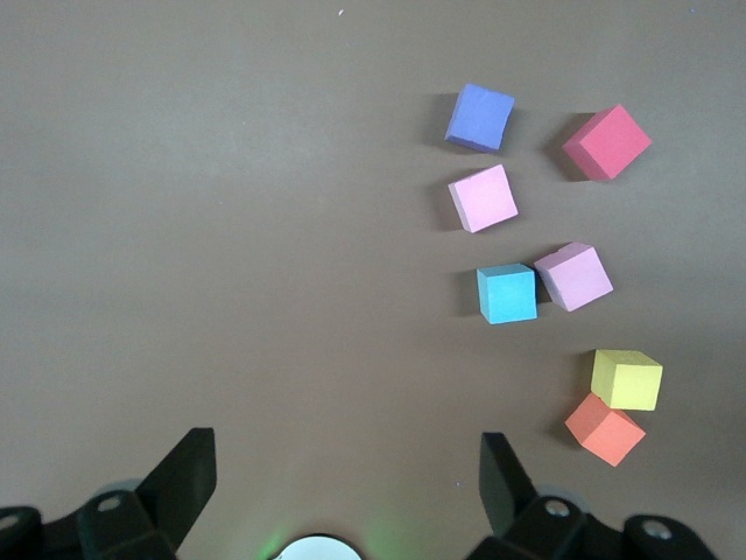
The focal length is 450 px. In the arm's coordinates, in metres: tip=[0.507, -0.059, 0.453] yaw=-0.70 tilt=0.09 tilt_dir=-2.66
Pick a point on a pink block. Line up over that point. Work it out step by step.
Pink block: pixel (483, 197)
Where the gripper would land: (380, 274)
Gap right in the image ≈ 0.125 m
Gap up in the image ≈ 0.099 m
Image right, in the arm's axes = (cos(yaw), sin(yaw)) = (cos(-0.70), sin(-0.70)) = (0.765, -0.644)
Image up, in the arm's axes = (-sin(yaw), cos(yaw)) = (0.644, 0.765)
Move = gap right × image right + gap up × image up = 0.125 × (0.765, -0.644) + 0.099 × (0.644, 0.765) = (0.159, -0.005) m
Goal = tip + move = (0.507, -0.059) + (0.159, -0.005) = (0.666, -0.064) m
Length of the move = √(0.159² + (-0.005)²) = 0.159 m
Lined up before moving (within 0.02 m)? 0.159 ≥ 0.02, so no
